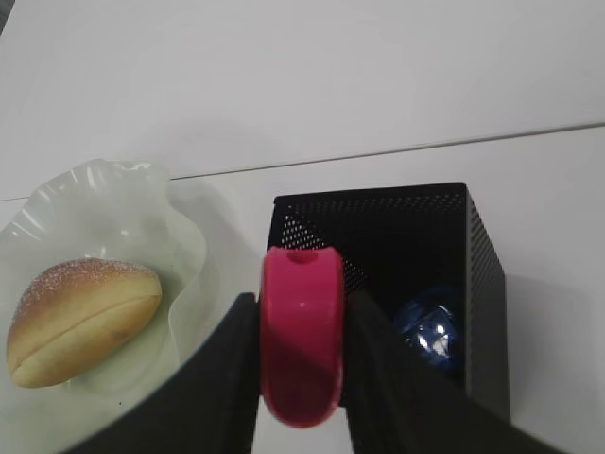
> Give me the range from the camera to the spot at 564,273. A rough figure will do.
0.22 metres
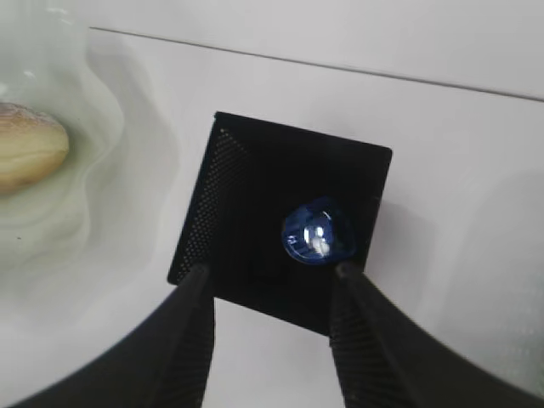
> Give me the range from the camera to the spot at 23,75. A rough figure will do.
0.31 metres
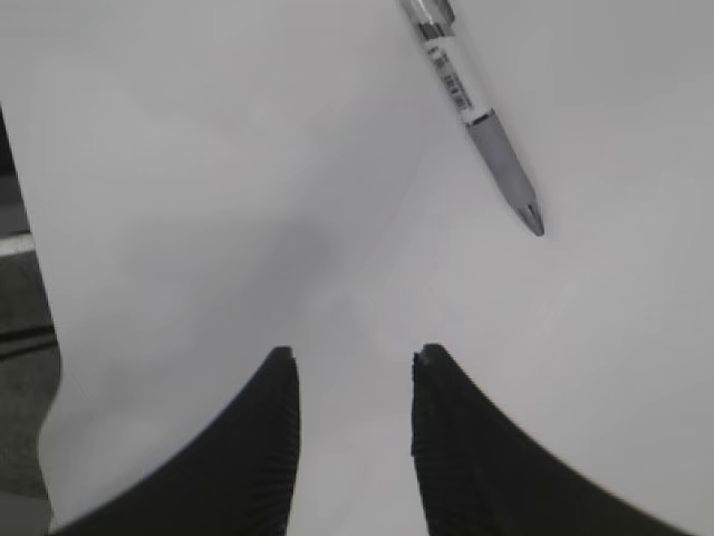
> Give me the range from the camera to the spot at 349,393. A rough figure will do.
0.26 metres
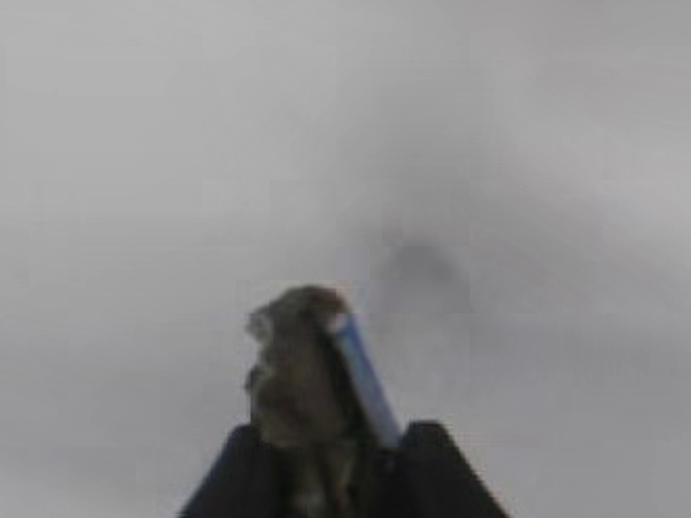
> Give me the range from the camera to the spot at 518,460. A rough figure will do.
0.15 metres
